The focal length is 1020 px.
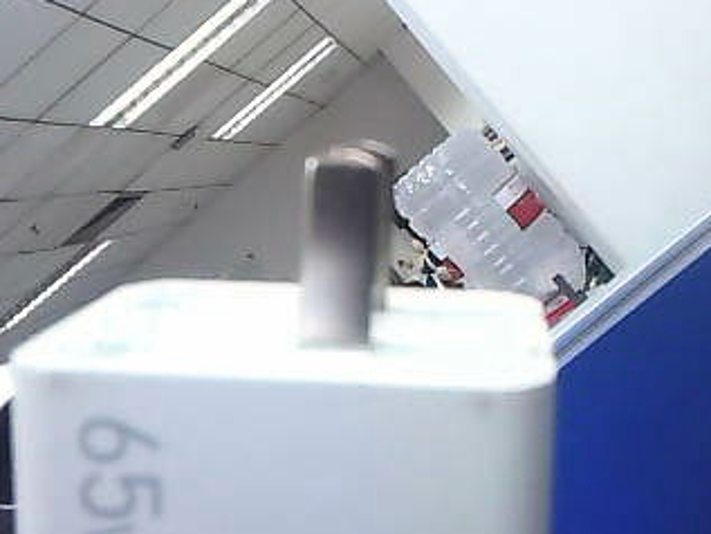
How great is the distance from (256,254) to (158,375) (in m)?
5.17

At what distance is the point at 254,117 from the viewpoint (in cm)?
494.7

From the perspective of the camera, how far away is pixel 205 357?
0.266 ft

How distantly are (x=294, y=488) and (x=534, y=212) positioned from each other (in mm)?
1932

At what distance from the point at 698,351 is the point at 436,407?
0.69 meters

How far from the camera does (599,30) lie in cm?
168.8

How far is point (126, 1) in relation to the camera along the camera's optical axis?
3239 mm

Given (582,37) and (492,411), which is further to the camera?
(582,37)

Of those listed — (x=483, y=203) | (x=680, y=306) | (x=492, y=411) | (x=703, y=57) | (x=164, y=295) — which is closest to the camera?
(x=492, y=411)

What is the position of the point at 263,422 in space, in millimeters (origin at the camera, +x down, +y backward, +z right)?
(12, -80, -7)

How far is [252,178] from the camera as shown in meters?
5.20

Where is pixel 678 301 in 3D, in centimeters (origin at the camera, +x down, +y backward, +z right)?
(2.5, -72.5, 23.1)

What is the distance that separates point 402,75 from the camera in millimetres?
4846

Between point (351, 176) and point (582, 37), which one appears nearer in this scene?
point (351, 176)

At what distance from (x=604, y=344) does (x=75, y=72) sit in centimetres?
302.2

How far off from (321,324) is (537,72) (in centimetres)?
170.6

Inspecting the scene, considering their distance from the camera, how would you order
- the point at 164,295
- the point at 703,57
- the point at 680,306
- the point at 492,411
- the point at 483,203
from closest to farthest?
the point at 492,411, the point at 164,295, the point at 680,306, the point at 703,57, the point at 483,203

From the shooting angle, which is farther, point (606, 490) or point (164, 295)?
point (606, 490)

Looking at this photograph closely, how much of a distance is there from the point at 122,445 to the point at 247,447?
0.01 meters

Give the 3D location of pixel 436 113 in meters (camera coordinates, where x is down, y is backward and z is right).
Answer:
(-0.737, -4.840, 0.387)

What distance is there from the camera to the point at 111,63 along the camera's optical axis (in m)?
3.56

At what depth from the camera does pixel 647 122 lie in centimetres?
170.4

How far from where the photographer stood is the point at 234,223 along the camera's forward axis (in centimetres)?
524.9
